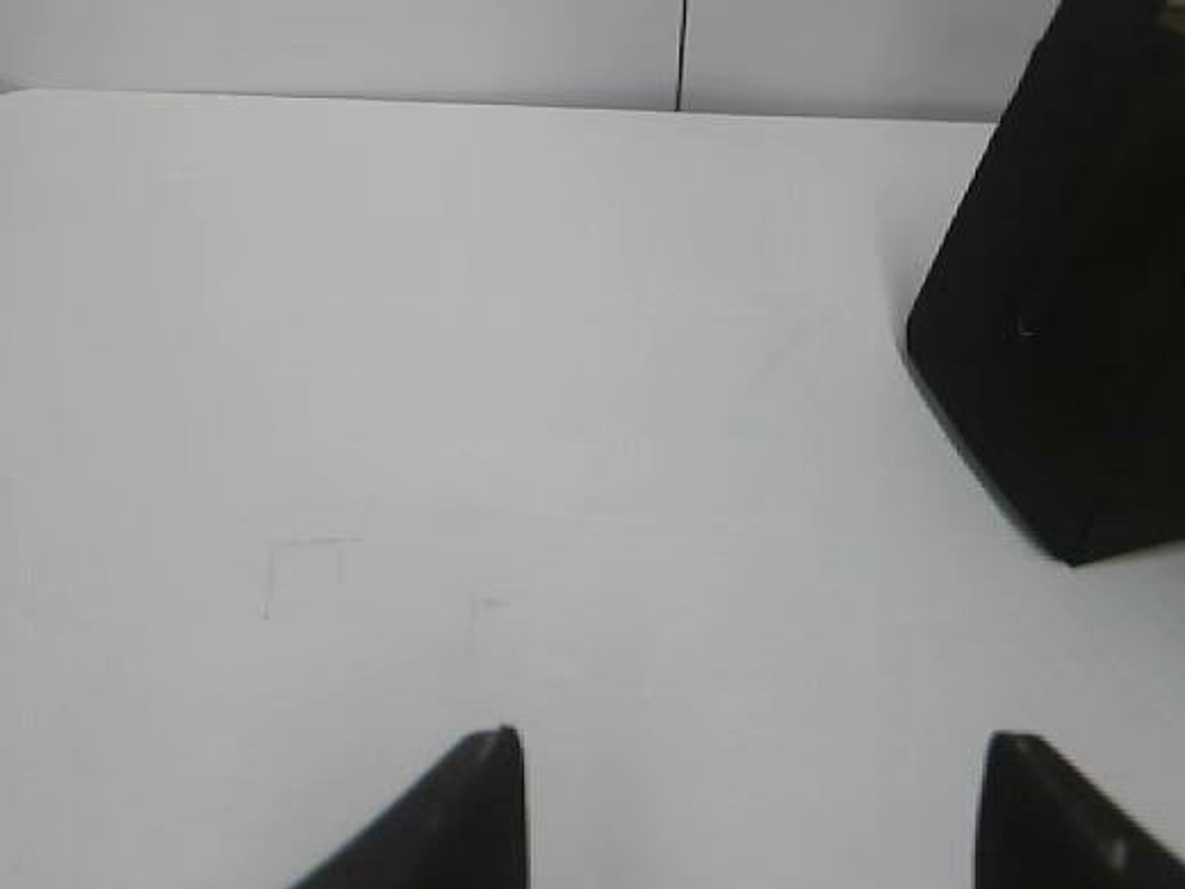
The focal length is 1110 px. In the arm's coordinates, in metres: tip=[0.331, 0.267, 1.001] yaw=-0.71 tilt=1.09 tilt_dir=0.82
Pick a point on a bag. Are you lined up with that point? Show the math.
Bag: at (1181, 324)
Spot straight below the gripper: below the image
Error right in the image ≈ 0.158 m
Error up in the image ≈ 0.252 m
Image right, in the arm's axes = (cos(yaw), sin(yaw)) = (cos(-0.71), sin(-0.71)) = (0.758, -0.652)
Image up, in the arm's axes = (-sin(yaw), cos(yaw)) = (0.652, 0.758)
Move = error right * image right + error up * image up = 0.158 * (0.758, -0.652) + 0.252 * (0.652, 0.758) = (0.284, 0.088) m
Target = tip + move = (0.331, 0.267) + (0.284, 0.088) = (0.615, 0.355) m
Distance to move = sqrt(0.284^2 + 0.088^2) = 0.297 m
Lined up (within 0.02 m)? 0.297 >= 0.02, so no
